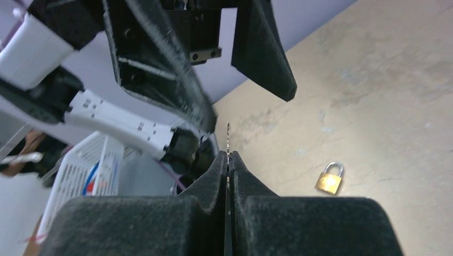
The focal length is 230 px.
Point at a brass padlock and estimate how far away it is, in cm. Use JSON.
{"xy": [329, 181], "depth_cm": 40.6}
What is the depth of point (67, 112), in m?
0.408
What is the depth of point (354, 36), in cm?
57.3
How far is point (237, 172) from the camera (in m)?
0.105
